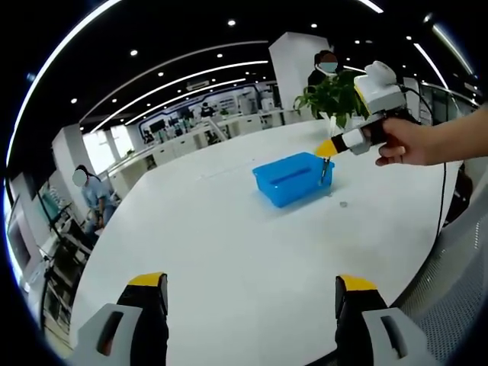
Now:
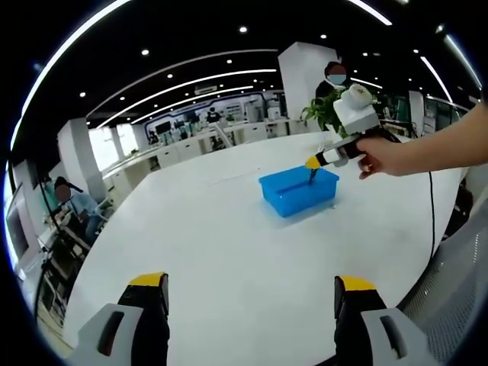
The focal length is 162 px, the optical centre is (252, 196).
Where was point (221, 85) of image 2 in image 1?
[213, 80]
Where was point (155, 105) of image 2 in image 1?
[148, 104]
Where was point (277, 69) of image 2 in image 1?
[268, 60]
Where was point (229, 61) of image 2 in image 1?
[219, 55]
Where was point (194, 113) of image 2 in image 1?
[188, 110]
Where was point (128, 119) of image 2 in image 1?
[122, 120]
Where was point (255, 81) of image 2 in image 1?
[247, 73]
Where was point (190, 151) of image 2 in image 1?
[185, 147]
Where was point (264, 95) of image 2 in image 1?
[257, 87]
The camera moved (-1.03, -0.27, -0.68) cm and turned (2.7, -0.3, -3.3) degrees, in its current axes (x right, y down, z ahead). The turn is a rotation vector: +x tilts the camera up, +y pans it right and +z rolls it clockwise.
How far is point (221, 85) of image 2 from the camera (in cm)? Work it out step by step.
Same point in image 1: (213, 80)
Lens distortion: too large to triangulate
Depth ≈ 417.0 cm
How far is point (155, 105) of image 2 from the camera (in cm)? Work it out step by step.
Same point in image 1: (148, 104)
Lens distortion: too large to triangulate
Depth ≈ 405.0 cm
